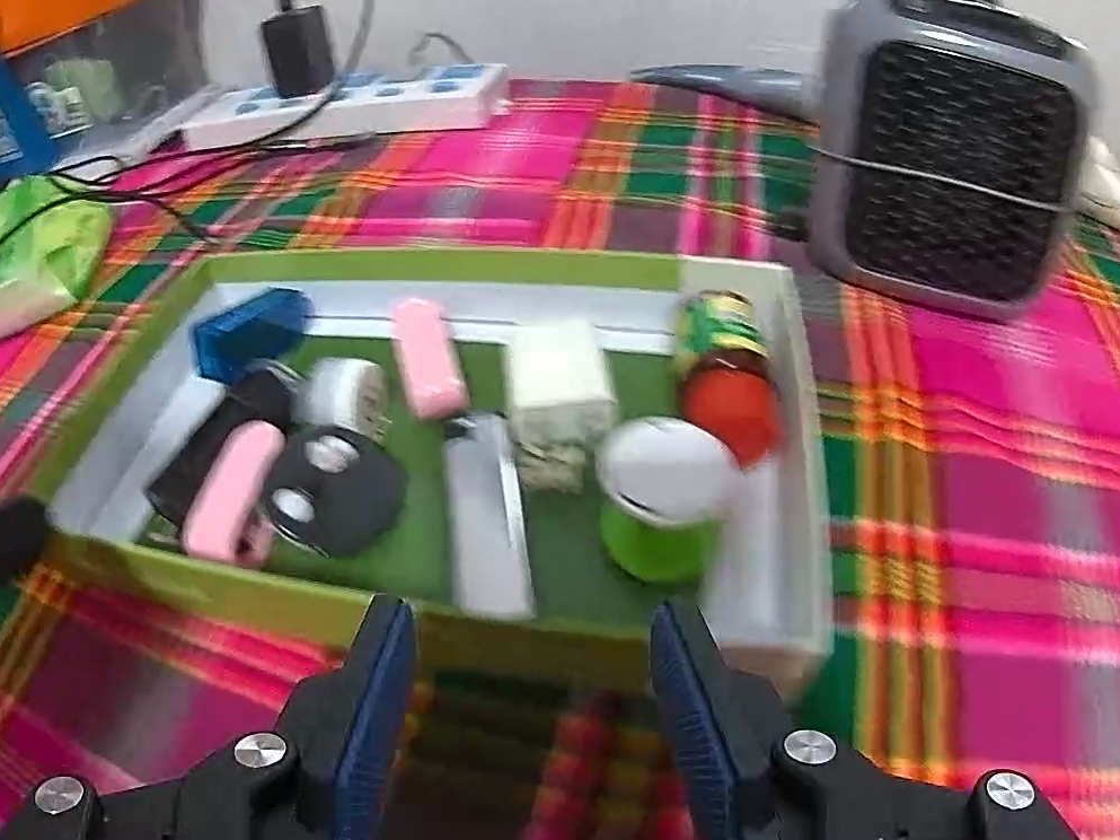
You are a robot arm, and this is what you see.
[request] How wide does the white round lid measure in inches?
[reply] Just about 1.4 inches.
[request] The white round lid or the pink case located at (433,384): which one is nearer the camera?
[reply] The white round lid is closer.
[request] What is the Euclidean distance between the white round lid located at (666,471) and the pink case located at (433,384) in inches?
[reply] approx 3.4 inches
